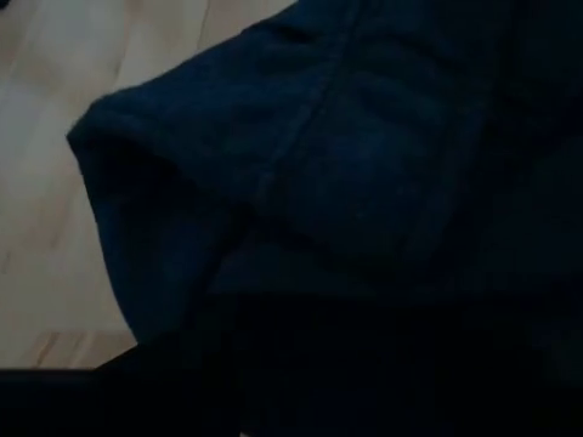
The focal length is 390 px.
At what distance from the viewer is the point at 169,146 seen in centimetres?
11.0

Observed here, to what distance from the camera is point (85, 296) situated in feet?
0.494

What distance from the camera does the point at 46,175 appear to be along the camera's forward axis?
7.57 inches

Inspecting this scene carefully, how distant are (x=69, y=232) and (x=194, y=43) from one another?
0.365 ft

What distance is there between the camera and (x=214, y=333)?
0.233ft

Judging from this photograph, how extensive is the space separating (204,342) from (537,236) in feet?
0.302

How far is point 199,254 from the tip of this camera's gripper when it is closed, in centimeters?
4.0

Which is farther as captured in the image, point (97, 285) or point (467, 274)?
point (97, 285)

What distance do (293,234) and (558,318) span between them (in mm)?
72

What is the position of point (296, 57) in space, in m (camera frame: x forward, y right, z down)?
(0.118, 0.002, -0.048)

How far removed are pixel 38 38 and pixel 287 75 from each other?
226mm

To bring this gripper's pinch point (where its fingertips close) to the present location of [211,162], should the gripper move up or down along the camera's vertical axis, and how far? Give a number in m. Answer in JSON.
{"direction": "up", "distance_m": 0.034}

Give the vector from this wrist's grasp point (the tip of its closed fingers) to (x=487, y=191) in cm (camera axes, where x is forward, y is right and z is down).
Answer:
(0.3, 4.4, -2.7)

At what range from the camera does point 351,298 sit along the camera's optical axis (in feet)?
0.342

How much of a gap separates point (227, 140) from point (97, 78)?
14.7cm

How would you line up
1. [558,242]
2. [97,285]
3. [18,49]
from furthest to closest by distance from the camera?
[18,49] → [97,285] → [558,242]

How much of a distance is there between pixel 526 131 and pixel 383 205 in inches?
2.15

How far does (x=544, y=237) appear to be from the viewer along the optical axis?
0.105 meters

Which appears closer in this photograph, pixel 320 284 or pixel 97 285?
pixel 320 284

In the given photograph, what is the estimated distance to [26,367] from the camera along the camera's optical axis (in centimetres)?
14.7

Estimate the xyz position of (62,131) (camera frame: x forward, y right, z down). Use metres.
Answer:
(0.204, -0.118, -0.045)

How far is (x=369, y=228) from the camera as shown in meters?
0.102

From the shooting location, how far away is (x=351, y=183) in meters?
0.105

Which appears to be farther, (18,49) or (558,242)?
(18,49)

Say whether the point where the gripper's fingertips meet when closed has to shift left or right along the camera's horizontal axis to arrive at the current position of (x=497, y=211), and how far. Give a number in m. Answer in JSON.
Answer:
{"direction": "right", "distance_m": 0.046}

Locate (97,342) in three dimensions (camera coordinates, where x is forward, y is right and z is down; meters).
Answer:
(0.139, -0.068, 0.044)

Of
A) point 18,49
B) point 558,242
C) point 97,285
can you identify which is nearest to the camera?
point 558,242
